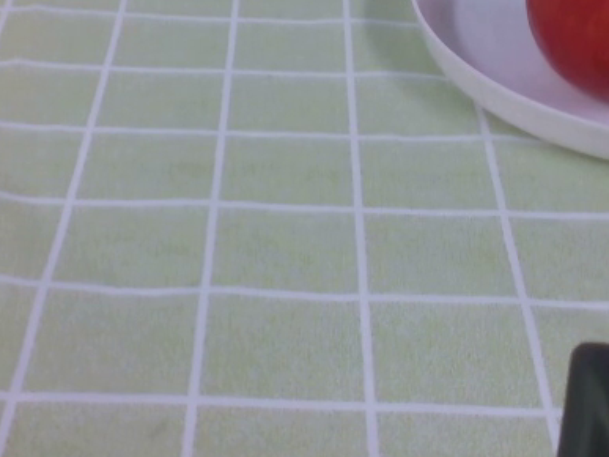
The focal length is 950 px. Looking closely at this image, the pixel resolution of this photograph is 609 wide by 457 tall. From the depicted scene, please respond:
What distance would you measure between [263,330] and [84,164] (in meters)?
0.101

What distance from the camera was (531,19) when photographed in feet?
1.151

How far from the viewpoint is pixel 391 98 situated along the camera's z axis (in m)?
0.365

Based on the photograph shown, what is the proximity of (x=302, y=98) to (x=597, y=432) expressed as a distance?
0.274 meters

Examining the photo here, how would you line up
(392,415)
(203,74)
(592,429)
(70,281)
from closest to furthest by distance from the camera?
(592,429)
(392,415)
(70,281)
(203,74)

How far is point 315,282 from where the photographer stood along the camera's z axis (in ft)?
0.957

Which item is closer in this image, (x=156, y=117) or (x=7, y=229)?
(x=7, y=229)

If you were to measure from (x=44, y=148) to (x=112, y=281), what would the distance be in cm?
7.5

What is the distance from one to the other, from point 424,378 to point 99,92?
17.9 cm

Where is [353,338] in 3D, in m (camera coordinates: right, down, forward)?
(0.014, 0.032, 0.275)

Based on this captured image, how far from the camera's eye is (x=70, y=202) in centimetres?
31.8

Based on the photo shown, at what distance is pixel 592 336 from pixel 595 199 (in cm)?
6.2

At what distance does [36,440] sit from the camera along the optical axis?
248mm

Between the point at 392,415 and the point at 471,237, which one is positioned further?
the point at 471,237

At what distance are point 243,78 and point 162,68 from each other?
0.109 ft

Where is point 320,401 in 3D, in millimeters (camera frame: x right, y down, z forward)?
(4, 47, 259)

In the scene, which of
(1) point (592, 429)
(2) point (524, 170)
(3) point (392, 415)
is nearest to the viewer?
(1) point (592, 429)

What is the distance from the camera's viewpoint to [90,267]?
0.295 meters

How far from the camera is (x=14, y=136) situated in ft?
1.131

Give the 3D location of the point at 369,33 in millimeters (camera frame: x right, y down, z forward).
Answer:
(27, -82, 400)

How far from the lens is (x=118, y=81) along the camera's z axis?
1.221ft

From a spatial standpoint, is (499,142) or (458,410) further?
(499,142)

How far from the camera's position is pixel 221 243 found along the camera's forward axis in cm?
30.4
